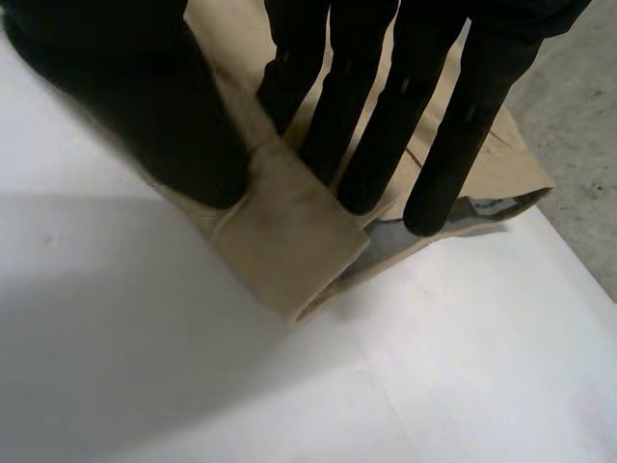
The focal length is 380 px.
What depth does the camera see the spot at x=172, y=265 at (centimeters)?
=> 16.0 cm
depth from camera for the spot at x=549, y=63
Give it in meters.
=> 0.570 m
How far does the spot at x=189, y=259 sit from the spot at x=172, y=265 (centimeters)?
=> 0.8 cm
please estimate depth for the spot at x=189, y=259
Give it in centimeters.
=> 16.5 cm
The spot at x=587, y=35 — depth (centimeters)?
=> 53.5 cm
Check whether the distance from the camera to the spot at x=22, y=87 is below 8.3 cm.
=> no
